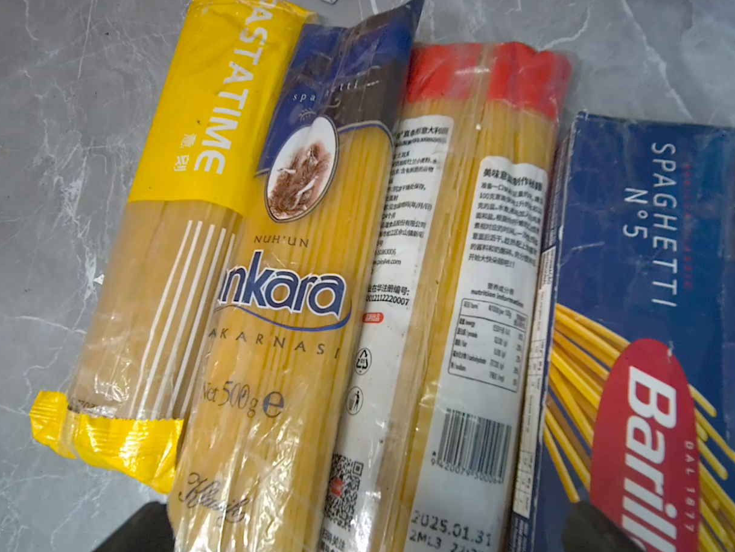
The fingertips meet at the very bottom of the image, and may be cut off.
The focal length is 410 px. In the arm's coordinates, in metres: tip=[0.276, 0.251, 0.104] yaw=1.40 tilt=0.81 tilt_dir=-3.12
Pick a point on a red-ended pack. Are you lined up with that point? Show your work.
Red-ended pack: pixel (466, 317)
Going straight down, the gripper lands at: (399, 491)
Gap right in the picture ≈ 0.029 m
Gap up in the picture ≈ 0.060 m
Picture right, in the arm's axes = (cos(yaw), sin(yaw)) = (cos(1.40), sin(1.40)) = (0.170, 0.985)
Picture up, in the arm's axes = (-sin(yaw), cos(yaw)) = (-0.985, 0.170)
Move = gap right * picture right + gap up * picture up = 0.029 * (0.170, 0.985) + 0.060 * (-0.985, 0.170) = (-0.054, 0.039) m
Goal = tip + move = (0.276, 0.251) + (-0.054, 0.039) = (0.222, 0.290) m
Distance to move = sqrt((-0.054)^2 + 0.039^2) = 0.067 m
Lined up (within 0.02 m)? 0.067 >= 0.02, so no
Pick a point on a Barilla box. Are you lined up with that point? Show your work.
Barilla box: pixel (655, 290)
Going straight down, the gripper lands at: (399, 491)
Gap right in the picture ≈ 0.096 m
Gap up in the picture ≈ 0.064 m
Picture right, in the arm's axes = (cos(yaw), sin(yaw)) = (cos(1.40), sin(1.40)) = (0.170, 0.985)
Picture up, in the arm's axes = (-sin(yaw), cos(yaw)) = (-0.985, 0.170)
Move = gap right * picture right + gap up * picture up = 0.096 * (0.170, 0.985) + 0.064 * (-0.985, 0.170) = (-0.047, 0.105) m
Goal = tip + move = (0.276, 0.251) + (-0.047, 0.105) = (0.229, 0.356) m
Distance to move = sqrt((-0.047)^2 + 0.105^2) = 0.115 m
Lined up (within 0.02 m)? 0.115 >= 0.02, so no
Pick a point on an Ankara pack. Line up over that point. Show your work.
Ankara pack: pixel (291, 317)
Going straight down, the gripper lands at: (399, 491)
Gap right in the picture ≈ -0.043 m
Gap up in the picture ≈ 0.062 m
Picture right, in the arm's axes = (cos(yaw), sin(yaw)) = (cos(1.40), sin(1.40)) = (0.170, 0.985)
Picture up, in the arm's axes = (-sin(yaw), cos(yaw)) = (-0.985, 0.170)
Move = gap right * picture right + gap up * picture up = -0.043 * (0.170, 0.985) + 0.062 * (-0.985, 0.170) = (-0.068, -0.032) m
Goal = tip + move = (0.276, 0.251) + (-0.068, -0.032) = (0.208, 0.219) m
Distance to move = sqrt((-0.068)^2 + (-0.032)^2) = 0.075 m
Already lined up (within 0.02 m)? 0.075 >= 0.02, so no
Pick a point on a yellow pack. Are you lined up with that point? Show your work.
Yellow pack: pixel (178, 252)
Going straight down, the gripper lands at: (399, 491)
Gap right in the picture ≈ -0.104 m
Gap up in the picture ≈ 0.096 m
Picture right, in the arm's axes = (cos(yaw), sin(yaw)) = (cos(1.40), sin(1.40)) = (0.170, 0.985)
Picture up, in the arm's axes = (-sin(yaw), cos(yaw)) = (-0.985, 0.170)
Move = gap right * picture right + gap up * picture up = -0.104 * (0.170, 0.985) + 0.096 * (-0.985, 0.170) = (-0.112, -0.086) m
Goal = tip + move = (0.276, 0.251) + (-0.112, -0.086) = (0.164, 0.165) m
Distance to move = sqrt((-0.112)^2 + (-0.086)^2) = 0.141 m
Lined up (within 0.02 m)? 0.141 >= 0.02, so no
